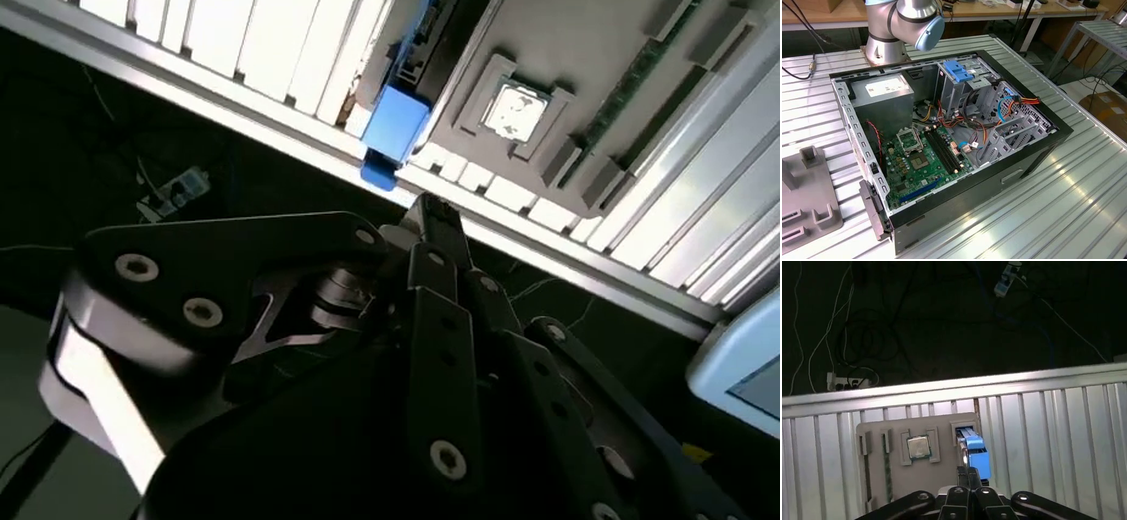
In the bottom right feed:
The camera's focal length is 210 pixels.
distance camera to the table @ (1051, 423) (inches)	15.0
camera range to the grey tray @ (891, 474) (inches)	14.1
the grey tray @ (891, 474) to the disk @ (975, 454) dist (inches)	8.0
camera range to the disk @ (975, 454) (inches)	8.5
the table @ (1051, 423) to the chip @ (917, 447) straight line (inches)	9.4
gripper opening for the chip @ (917, 447) (inches)	1.3
